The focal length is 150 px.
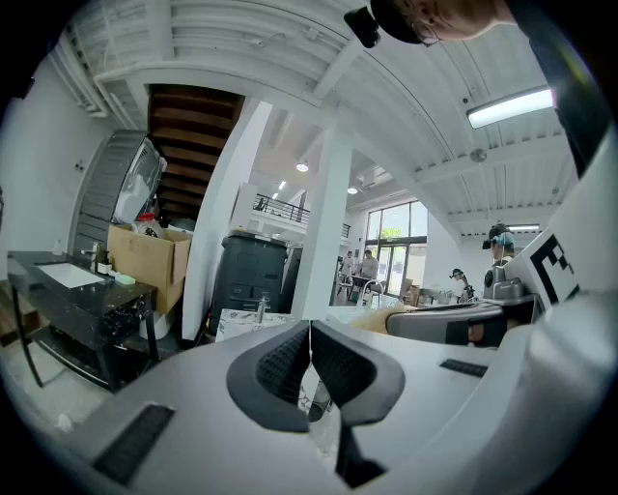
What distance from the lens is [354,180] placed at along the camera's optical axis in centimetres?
557.4

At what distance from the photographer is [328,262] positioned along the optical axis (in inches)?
42.66

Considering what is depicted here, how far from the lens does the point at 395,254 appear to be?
5.842 m

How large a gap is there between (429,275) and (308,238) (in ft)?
17.580

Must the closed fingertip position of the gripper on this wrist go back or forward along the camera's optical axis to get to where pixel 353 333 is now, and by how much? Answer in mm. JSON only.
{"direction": "back", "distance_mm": 27}

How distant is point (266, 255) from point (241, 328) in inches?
24.36

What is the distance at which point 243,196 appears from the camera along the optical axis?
208.0 centimetres

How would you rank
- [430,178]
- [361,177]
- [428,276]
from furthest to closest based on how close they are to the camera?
1. [361,177]
2. [428,276]
3. [430,178]

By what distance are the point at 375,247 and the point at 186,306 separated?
687.1cm

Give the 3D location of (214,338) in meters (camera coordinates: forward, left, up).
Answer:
(0.955, 0.763, -0.729)

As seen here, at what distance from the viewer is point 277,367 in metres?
0.067

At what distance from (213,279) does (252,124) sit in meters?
1.797

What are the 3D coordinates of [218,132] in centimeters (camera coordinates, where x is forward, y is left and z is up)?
(136.7, 112.8, 145.8)

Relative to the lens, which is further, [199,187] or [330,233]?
[199,187]

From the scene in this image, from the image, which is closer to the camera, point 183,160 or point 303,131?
point 183,160

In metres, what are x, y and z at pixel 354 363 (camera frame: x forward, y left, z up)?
(0.062, -0.024, -0.058)

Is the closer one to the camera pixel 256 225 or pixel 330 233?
pixel 330 233

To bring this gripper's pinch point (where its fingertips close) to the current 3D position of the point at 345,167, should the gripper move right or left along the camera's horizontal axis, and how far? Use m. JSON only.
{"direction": "right", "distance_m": 0.314}

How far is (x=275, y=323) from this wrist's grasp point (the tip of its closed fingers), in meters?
0.865

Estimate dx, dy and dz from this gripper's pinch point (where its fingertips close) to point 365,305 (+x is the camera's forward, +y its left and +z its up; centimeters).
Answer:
(133.8, -59.8, -54.5)

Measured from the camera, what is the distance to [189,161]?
1.562 metres

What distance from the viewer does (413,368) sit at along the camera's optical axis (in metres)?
0.042

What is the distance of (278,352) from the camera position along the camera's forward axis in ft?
0.227

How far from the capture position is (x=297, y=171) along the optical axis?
5.365 metres

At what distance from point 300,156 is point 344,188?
187.93 inches

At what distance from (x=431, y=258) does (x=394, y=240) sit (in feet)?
6.055

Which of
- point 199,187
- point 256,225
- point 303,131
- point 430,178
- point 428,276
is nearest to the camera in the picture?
point 430,178
